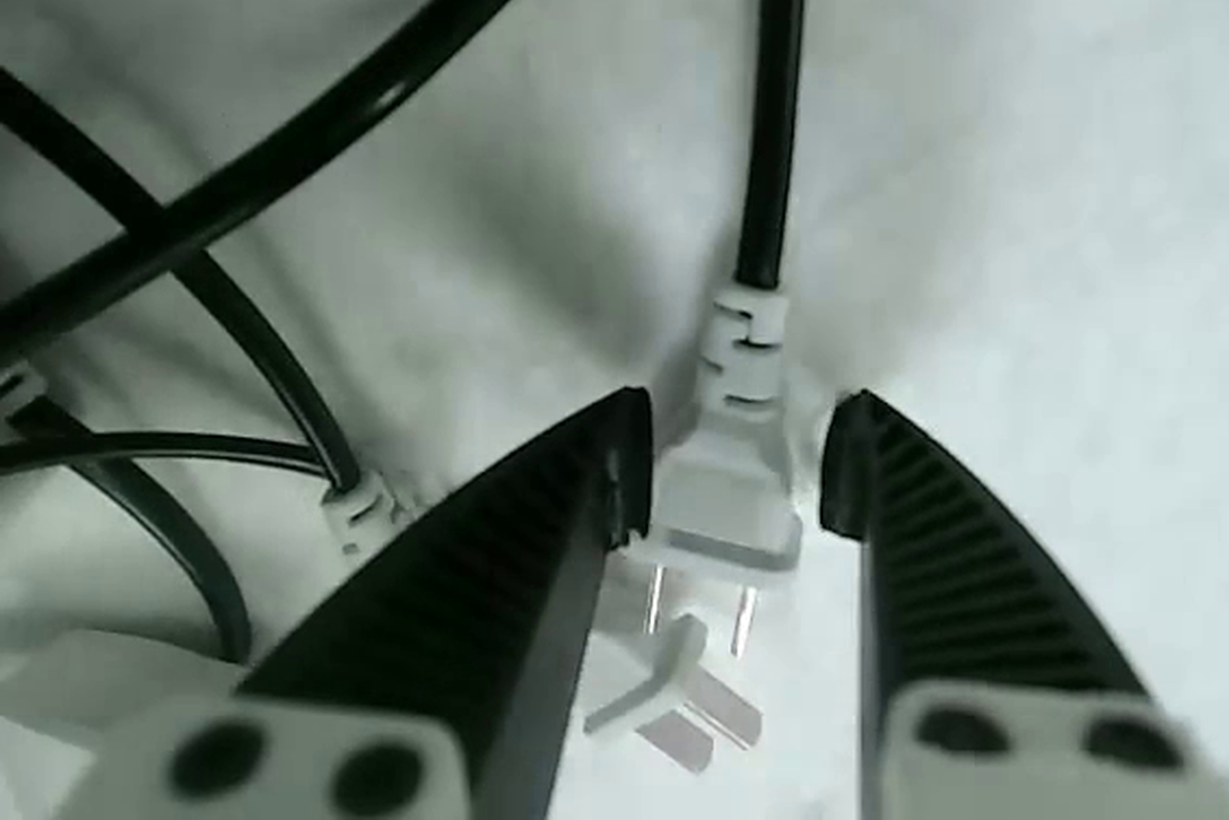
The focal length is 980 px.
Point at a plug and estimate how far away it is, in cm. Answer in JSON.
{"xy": [727, 525], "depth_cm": 13.0}
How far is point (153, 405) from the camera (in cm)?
13.5
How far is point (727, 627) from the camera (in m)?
0.149
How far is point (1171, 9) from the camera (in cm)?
10.0
